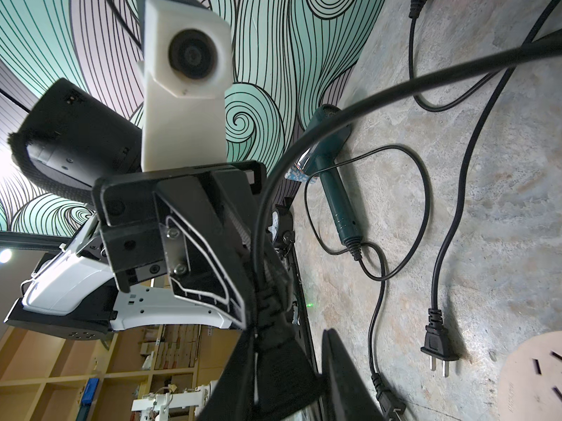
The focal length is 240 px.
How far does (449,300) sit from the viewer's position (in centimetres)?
22.7

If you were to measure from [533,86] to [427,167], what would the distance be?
10.2 centimetres

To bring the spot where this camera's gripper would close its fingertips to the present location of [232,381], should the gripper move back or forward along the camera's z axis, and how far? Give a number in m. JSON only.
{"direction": "back", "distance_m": 0.025}

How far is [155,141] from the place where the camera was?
0.443 ft

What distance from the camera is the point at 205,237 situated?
0.102 m

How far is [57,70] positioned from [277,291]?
605 millimetres

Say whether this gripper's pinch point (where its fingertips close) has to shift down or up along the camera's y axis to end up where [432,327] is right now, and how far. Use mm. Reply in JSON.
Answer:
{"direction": "down", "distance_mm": 54}

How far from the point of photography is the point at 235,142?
1.986 ft

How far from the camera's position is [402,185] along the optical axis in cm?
30.0

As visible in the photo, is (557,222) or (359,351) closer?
(557,222)

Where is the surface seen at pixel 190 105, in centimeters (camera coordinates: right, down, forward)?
(-4.9, -5.3, 12.9)

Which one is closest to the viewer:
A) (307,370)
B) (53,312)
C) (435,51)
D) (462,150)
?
(307,370)

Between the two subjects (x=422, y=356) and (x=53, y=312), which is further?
(x=53, y=312)

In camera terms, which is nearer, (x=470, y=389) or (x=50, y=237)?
(x=470, y=389)

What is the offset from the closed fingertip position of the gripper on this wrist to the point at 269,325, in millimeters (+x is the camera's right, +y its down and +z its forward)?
(-7, -9, -6)

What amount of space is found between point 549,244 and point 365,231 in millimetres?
199

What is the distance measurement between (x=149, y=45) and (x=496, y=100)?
27.2 cm

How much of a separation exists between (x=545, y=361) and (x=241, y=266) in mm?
194

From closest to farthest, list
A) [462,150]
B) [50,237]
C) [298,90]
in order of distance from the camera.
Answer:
[462,150], [298,90], [50,237]

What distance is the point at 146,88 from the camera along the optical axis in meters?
0.117

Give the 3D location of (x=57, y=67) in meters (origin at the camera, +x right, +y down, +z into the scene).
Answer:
(-0.409, -0.245, 0.442)

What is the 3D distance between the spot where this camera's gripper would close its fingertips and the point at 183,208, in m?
0.072

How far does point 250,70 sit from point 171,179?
450 mm

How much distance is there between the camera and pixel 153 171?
0.448ft

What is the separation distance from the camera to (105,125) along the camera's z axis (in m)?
0.173

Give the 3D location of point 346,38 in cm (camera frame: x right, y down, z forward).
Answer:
(13.0, -31.8, 46.2)

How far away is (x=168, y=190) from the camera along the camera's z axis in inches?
4.71
